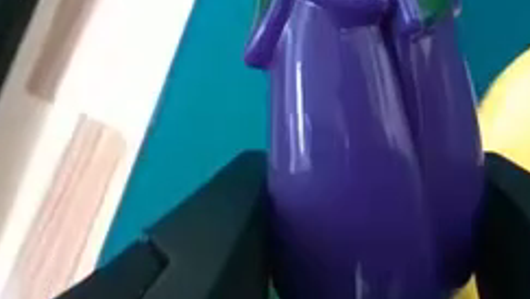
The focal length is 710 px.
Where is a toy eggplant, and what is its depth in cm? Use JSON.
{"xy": [376, 182], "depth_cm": 8.1}
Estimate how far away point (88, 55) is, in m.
0.222
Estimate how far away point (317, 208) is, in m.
0.082
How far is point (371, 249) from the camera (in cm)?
8.2
